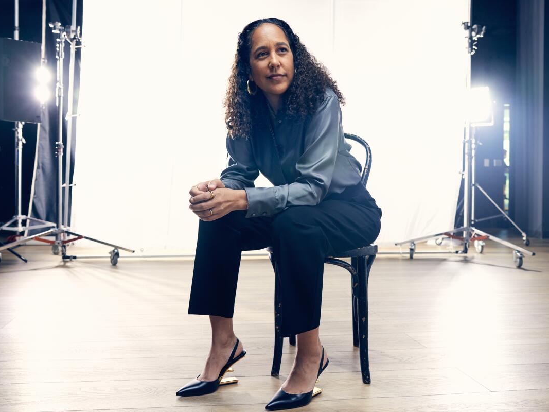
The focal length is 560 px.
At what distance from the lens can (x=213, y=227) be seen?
54.5 inches

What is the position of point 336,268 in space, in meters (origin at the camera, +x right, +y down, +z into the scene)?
(0.37, 0.38, 3.39)

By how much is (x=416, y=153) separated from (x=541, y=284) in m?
1.38

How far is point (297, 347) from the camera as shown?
1367mm

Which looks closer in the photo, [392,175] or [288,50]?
[288,50]

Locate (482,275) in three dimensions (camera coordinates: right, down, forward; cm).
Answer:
(117, 39, 315)

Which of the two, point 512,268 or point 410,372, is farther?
point 512,268

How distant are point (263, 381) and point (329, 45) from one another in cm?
277

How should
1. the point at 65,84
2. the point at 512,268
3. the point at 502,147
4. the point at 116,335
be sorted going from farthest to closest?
the point at 502,147
the point at 65,84
the point at 512,268
the point at 116,335

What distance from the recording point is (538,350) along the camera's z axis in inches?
69.3

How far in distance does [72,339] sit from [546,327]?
167 cm

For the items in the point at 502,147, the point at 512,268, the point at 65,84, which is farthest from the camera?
the point at 502,147

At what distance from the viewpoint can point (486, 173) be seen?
6.09m

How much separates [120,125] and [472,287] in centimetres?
236

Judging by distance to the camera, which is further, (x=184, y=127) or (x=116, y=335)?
(x=184, y=127)

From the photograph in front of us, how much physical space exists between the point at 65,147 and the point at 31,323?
332 centimetres

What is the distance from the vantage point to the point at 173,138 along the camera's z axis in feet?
12.1

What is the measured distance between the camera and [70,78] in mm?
3562

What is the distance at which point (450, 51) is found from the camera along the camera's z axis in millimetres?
3926

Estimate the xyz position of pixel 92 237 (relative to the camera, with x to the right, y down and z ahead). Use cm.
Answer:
(-120, 20, 367)

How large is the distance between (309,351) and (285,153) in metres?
0.53

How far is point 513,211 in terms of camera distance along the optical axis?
19.5 ft

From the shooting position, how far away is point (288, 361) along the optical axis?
5.49 ft
